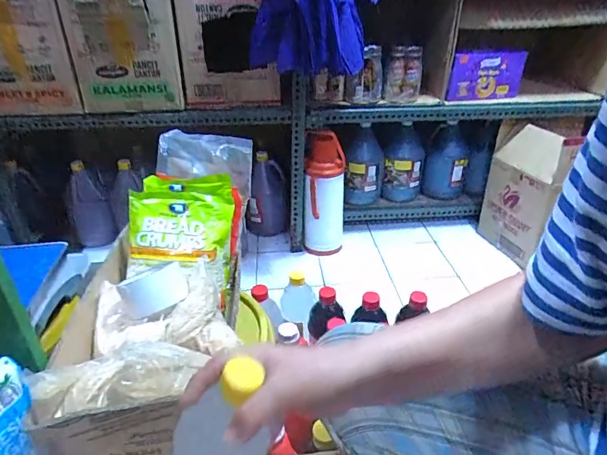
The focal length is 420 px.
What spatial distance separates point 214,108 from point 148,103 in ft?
0.566

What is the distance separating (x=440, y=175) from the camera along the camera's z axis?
147.5 cm

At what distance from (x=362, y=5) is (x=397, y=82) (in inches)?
10.62

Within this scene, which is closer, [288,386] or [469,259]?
[288,386]

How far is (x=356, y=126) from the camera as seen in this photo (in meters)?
1.241

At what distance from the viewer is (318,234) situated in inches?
54.92

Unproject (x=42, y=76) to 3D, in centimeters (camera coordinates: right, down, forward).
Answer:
(-65.9, -38.0, 105.5)

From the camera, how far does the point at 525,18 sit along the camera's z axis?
3.713 ft

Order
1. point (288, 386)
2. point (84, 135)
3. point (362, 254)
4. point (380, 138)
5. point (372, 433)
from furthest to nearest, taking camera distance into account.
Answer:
1. point (362, 254)
2. point (380, 138)
3. point (84, 135)
4. point (372, 433)
5. point (288, 386)

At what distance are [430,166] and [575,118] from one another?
0.449 metres

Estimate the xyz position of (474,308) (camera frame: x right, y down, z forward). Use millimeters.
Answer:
(143, 68, 352)

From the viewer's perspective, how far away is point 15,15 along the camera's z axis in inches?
38.44

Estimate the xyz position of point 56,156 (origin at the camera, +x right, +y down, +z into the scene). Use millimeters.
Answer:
(-757, -218, 1284)

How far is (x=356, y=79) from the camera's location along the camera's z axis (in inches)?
44.40

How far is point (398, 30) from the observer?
3.539 ft

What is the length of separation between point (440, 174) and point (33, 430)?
4.479 ft

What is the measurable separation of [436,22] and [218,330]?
97.5 centimetres

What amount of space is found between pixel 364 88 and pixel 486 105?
380 millimetres

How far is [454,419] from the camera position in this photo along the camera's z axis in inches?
14.89

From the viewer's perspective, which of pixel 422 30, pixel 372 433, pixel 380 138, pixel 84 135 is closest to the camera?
pixel 372 433

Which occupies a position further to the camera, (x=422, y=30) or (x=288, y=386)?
(x=422, y=30)

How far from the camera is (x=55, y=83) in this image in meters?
1.063

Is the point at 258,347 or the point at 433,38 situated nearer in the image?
the point at 258,347
